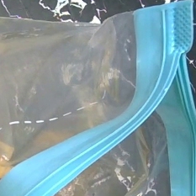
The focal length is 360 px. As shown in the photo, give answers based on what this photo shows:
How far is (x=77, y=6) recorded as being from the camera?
36.9 cm

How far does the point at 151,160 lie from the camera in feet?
1.223

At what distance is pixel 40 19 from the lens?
34.9 cm

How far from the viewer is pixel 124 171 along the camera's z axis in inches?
14.36

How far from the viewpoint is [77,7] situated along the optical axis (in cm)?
36.9

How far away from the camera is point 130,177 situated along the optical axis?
36.6 cm

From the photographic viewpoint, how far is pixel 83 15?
14.57 inches

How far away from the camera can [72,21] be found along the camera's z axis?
364 mm
